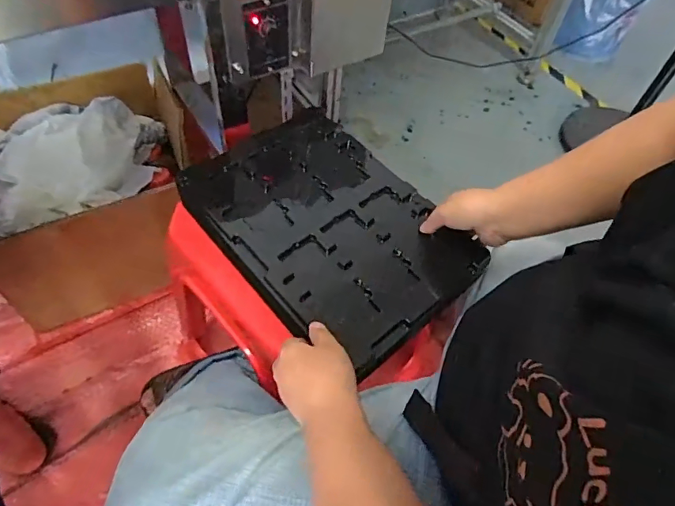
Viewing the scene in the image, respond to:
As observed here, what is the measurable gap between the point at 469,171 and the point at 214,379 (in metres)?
1.093

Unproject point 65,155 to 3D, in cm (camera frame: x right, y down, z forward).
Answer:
(-47.9, -17.3, 81.3)

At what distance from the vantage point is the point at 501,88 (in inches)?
63.34

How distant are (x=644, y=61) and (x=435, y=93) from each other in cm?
94.2

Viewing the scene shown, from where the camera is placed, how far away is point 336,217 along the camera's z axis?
0.560m

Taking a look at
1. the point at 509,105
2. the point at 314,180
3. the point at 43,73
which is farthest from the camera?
the point at 509,105

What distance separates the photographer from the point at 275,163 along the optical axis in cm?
60.4

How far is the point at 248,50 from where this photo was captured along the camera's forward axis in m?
0.573

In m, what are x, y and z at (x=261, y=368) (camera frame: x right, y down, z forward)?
(-0.093, 0.141, 0.573)

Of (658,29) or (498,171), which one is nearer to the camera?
(498,171)

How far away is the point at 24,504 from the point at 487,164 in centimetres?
137.8

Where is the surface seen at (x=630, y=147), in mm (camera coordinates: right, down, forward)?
(223, -81, 350)

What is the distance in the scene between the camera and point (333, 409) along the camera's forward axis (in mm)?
359

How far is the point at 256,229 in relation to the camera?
542 mm

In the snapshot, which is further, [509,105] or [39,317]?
[509,105]

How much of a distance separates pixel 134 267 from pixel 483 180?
1.004 meters

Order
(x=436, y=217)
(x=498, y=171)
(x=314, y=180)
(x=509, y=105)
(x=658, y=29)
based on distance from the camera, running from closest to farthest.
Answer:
1. (x=436, y=217)
2. (x=314, y=180)
3. (x=498, y=171)
4. (x=509, y=105)
5. (x=658, y=29)

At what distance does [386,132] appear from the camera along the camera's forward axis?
56.92 inches

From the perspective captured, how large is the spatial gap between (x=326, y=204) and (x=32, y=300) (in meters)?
0.663

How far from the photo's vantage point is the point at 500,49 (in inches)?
67.08

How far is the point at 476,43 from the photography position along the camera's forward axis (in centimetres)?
167.8

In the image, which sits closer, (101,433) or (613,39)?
(101,433)

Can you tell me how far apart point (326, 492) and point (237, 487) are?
8.9cm
